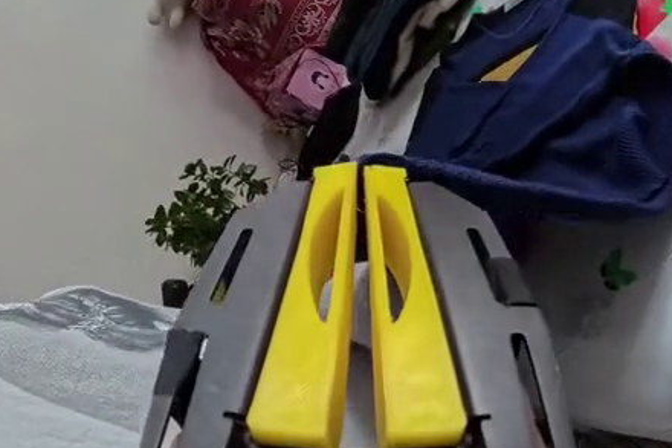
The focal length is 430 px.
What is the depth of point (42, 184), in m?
1.642
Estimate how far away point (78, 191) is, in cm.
170.6
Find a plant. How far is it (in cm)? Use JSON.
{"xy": [194, 220], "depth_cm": 139.1}
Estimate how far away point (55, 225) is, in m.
1.638
